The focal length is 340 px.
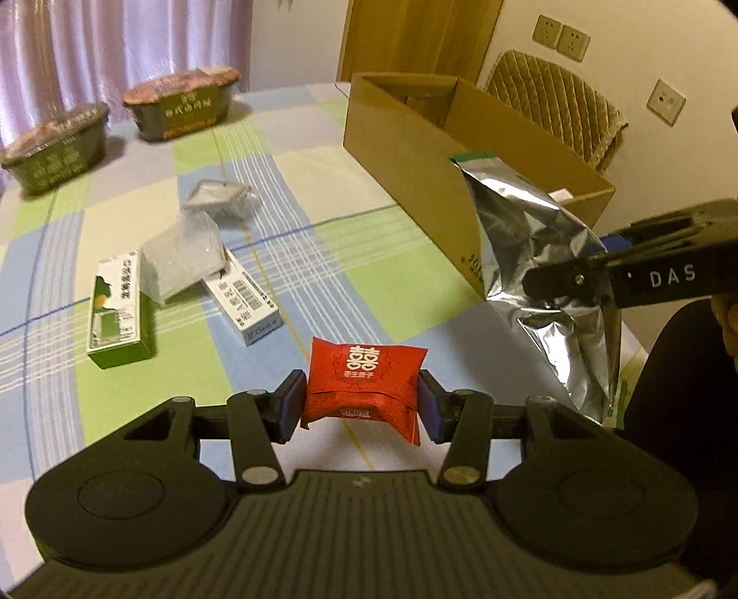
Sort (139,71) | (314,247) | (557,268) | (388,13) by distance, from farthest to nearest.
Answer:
(139,71) > (388,13) > (314,247) > (557,268)

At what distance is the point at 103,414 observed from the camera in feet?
0.709

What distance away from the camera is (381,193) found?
0.451 m

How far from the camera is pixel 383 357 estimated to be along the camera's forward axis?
147mm

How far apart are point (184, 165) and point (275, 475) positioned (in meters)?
0.496

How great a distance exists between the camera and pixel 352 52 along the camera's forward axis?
66.2cm

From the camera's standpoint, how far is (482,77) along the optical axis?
0.889m

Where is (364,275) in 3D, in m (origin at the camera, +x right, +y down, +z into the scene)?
(0.003, -0.019, 0.356)

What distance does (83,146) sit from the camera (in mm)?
359

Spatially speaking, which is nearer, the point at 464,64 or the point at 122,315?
the point at 122,315

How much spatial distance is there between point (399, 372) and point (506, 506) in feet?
0.313

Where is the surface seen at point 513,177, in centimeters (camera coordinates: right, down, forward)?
(8.1, -6.3, 16.5)

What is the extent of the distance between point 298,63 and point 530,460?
42.81 inches

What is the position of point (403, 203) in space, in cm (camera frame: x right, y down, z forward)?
(5.3, -11.8, 43.3)

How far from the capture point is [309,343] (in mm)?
298

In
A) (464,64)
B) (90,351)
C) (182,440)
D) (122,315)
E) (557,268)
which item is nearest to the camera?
(182,440)

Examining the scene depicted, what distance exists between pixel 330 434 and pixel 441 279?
0.675 ft

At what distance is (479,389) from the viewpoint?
0.961 ft

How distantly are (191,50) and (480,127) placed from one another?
1.281 m

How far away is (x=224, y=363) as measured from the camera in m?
0.271

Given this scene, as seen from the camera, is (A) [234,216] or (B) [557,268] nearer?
(B) [557,268]

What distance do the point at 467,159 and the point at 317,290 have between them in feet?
0.675

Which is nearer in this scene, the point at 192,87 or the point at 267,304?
the point at 267,304
